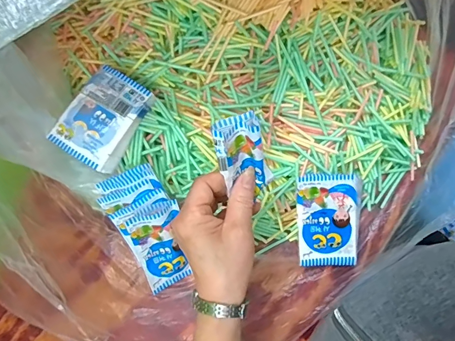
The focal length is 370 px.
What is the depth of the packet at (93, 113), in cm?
41.1
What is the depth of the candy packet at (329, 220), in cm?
43.8
